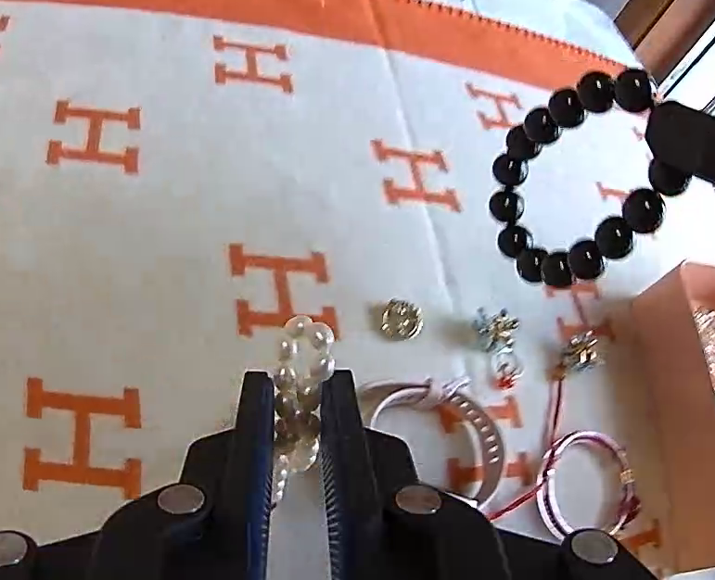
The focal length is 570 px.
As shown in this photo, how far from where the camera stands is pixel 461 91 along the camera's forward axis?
37.1 centimetres

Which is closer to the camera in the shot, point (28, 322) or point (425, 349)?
point (28, 322)

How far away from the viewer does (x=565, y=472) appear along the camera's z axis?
26.4 cm

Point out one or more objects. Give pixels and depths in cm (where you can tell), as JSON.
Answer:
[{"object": "pearl strand", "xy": [304, 379]}, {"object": "black bead bracelet", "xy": [568, 184]}, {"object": "red cord bangle", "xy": [587, 481]}, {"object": "H-patterned blanket", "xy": [105, 221], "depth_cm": 23.6}, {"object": "pink-strapped watch", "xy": [466, 435], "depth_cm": 25.4}]

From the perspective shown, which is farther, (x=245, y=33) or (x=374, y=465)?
(x=245, y=33)

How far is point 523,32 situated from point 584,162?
0.479 feet

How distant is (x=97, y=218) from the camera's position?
23.6 cm

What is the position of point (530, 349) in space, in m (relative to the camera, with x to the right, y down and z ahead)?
(0.091, 0.032, 0.290)

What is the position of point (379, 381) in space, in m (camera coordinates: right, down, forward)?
(0.010, 0.040, 0.249)

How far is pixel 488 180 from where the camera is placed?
0.336 m

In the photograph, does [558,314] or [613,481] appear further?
[558,314]

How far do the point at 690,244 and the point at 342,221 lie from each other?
295 mm

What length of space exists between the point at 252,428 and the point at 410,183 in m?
0.232

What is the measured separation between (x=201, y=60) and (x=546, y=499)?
11.79 inches

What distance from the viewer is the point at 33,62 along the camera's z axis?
0.852 ft

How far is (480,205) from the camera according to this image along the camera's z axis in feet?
1.064

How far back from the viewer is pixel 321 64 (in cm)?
33.4

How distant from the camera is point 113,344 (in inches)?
8.46
